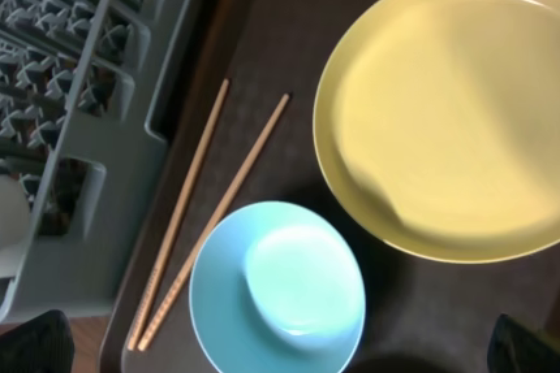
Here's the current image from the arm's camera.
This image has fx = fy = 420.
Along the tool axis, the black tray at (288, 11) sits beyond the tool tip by 29.3cm.
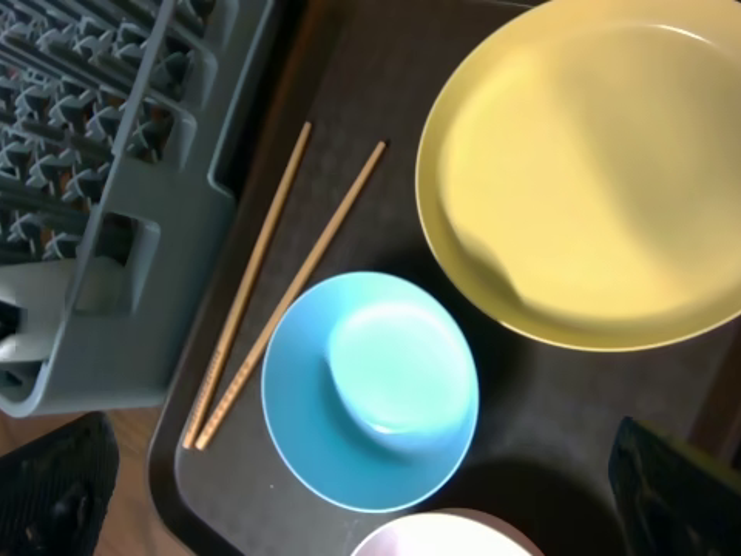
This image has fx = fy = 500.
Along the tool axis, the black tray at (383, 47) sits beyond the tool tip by 28.5cm.
